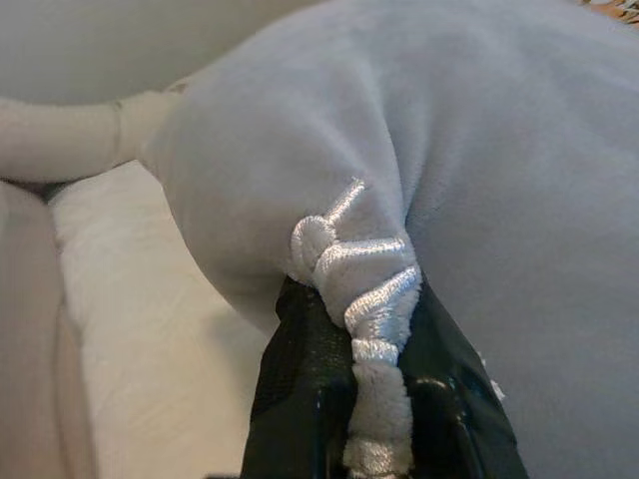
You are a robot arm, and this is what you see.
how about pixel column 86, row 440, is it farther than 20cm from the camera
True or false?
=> true
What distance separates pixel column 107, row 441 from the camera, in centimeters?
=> Approximately 35.8cm.
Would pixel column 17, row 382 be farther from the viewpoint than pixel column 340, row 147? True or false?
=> true
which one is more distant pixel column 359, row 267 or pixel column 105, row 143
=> That would be pixel column 105, row 143.
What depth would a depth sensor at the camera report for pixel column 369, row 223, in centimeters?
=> Approximately 7.2cm.
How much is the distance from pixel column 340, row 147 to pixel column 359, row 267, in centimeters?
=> It's about 3.5cm.
